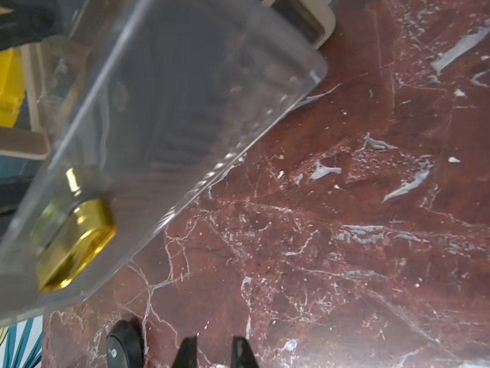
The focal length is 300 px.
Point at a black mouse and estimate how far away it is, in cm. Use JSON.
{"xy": [123, 338], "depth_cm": 38.9}
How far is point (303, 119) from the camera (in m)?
0.26
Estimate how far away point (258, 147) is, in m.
0.29
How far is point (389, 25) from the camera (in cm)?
22.2
